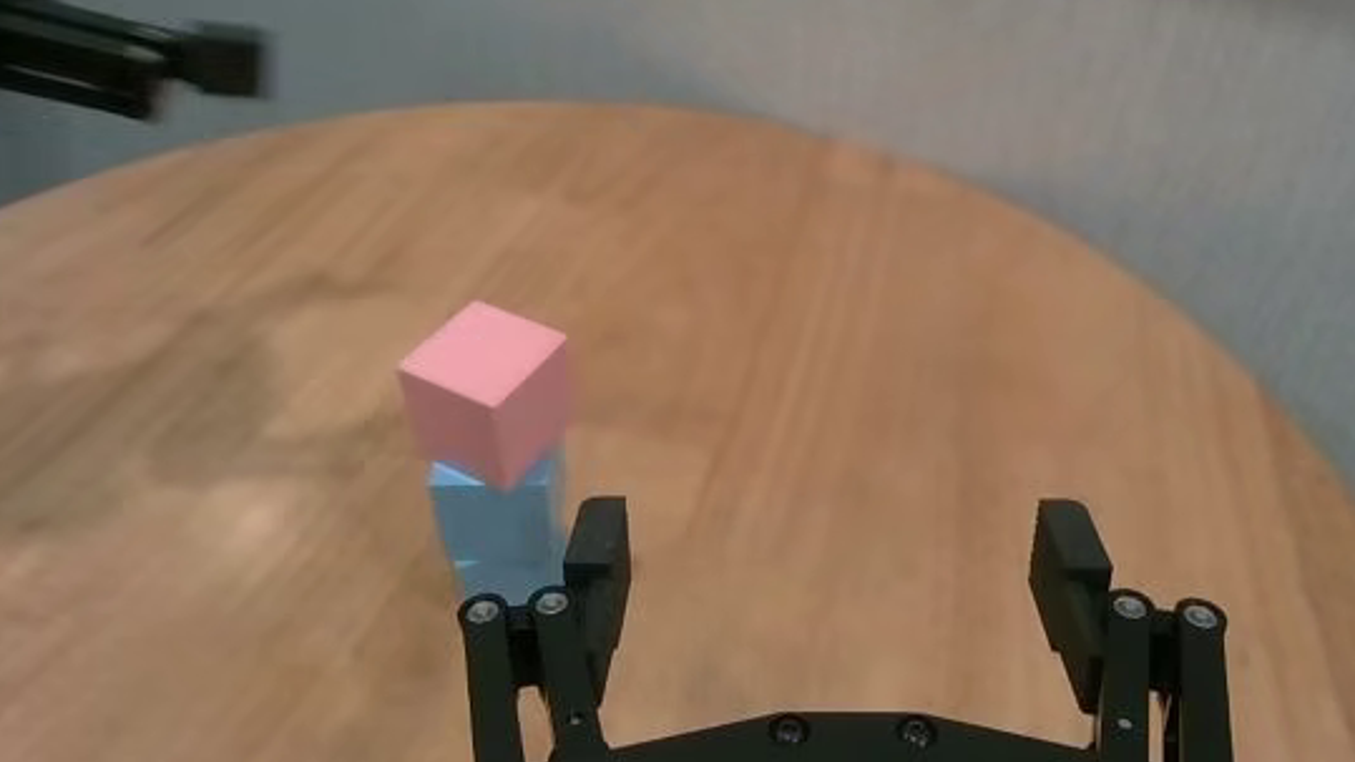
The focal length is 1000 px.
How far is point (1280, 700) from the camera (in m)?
0.279
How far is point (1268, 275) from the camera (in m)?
0.465
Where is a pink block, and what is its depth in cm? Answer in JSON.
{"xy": [491, 398], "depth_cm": 23.2}
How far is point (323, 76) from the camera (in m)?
0.724
